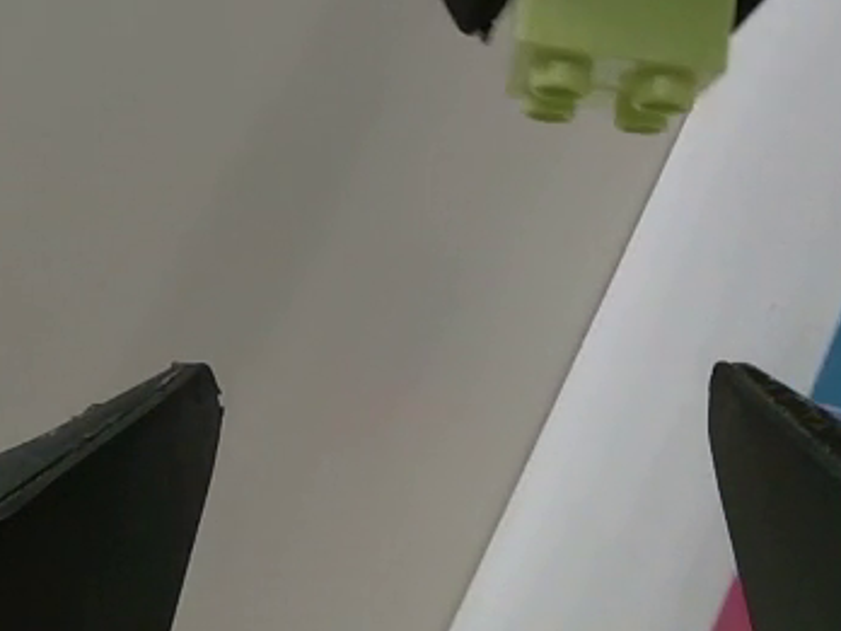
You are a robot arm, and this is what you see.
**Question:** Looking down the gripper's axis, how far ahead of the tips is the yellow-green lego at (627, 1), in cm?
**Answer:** 4.0cm

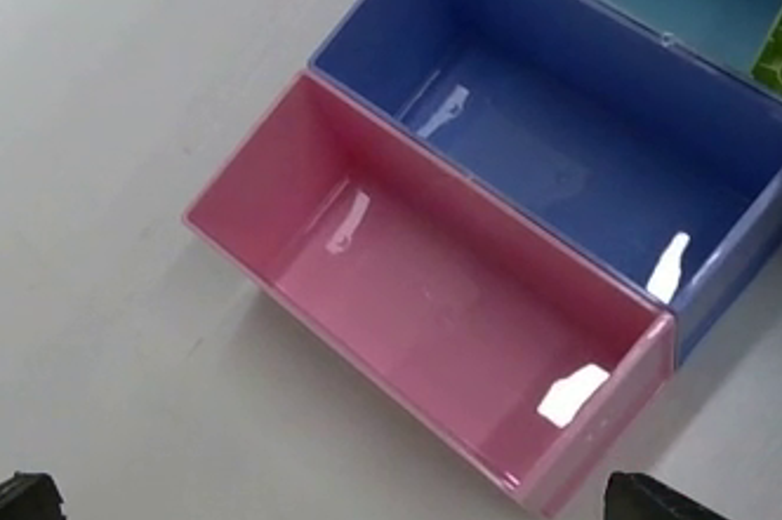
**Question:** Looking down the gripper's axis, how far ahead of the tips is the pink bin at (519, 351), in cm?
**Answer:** 15.9cm

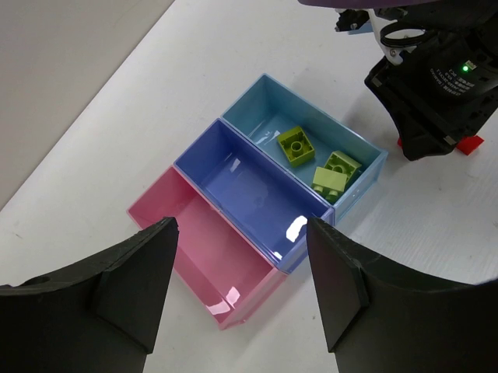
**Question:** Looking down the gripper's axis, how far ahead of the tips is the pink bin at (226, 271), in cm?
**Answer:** 6.8cm

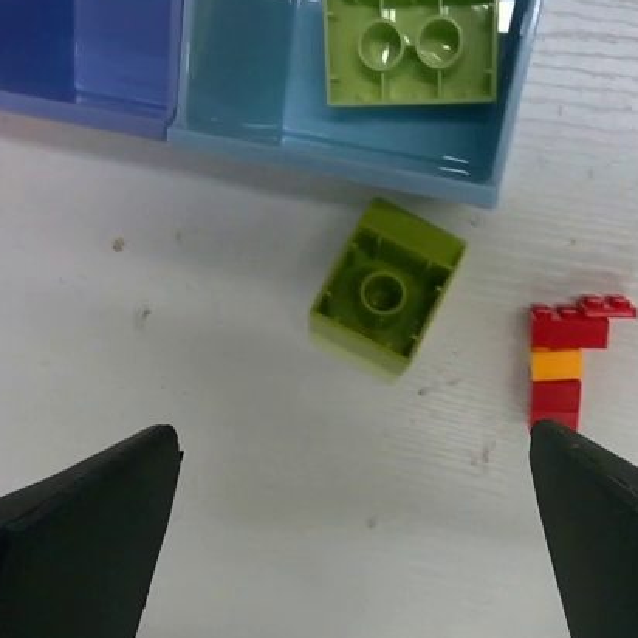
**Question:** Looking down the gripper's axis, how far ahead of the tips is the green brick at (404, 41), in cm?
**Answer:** 8.9cm

